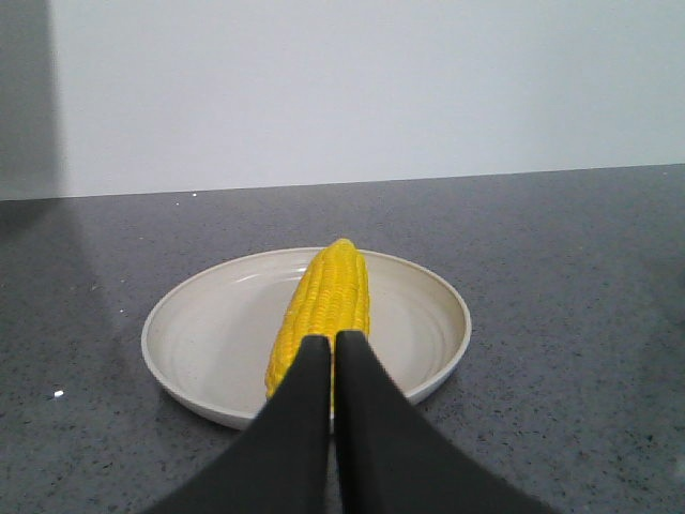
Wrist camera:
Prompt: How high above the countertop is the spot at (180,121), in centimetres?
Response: It's 7.9 centimetres up.

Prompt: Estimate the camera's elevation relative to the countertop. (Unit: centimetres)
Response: It's 18.9 centimetres up.

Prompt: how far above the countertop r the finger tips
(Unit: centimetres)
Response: The tips are 11.7 centimetres up.

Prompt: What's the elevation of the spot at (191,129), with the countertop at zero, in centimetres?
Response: Its height is 6.9 centimetres.

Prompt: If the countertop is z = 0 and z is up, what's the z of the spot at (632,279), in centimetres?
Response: Its height is 0.0 centimetres.

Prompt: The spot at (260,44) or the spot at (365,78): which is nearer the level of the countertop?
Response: It's the spot at (365,78).

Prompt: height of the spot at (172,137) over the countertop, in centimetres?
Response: It's 6.0 centimetres up.

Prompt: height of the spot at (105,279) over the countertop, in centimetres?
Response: It's 0.0 centimetres up.

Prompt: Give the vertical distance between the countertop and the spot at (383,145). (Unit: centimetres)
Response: It's 3.9 centimetres up.

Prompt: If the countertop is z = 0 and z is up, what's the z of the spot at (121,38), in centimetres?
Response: It's 17.5 centimetres up.

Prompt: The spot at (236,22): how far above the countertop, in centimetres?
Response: It's 19.0 centimetres up.

